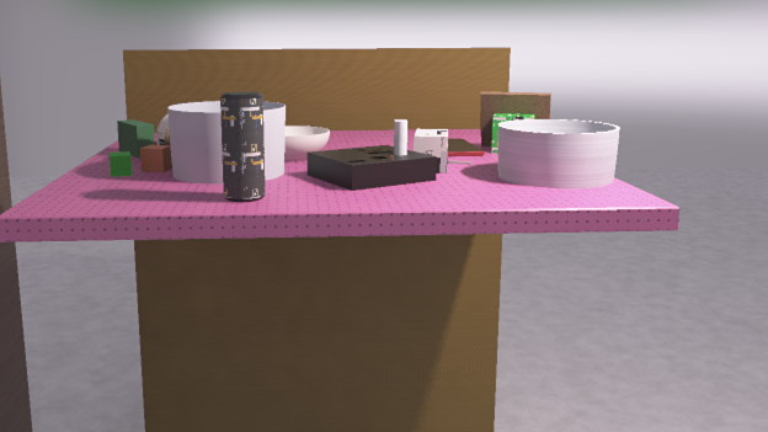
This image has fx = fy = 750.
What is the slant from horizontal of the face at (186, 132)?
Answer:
88°
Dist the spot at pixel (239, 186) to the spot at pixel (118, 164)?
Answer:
26.7cm
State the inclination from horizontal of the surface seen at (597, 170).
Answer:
87°
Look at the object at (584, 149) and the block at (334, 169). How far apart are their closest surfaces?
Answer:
9.4cm
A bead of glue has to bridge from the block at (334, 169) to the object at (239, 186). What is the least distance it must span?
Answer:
11.5cm
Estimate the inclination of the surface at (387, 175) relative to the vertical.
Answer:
0°
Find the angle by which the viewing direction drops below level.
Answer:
14°
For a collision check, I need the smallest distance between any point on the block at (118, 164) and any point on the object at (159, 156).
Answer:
1.6cm
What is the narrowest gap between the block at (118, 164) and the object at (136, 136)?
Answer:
12.0cm
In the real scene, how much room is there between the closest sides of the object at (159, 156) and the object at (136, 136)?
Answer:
9.8cm
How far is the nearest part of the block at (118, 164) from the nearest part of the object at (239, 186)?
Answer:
21.6cm
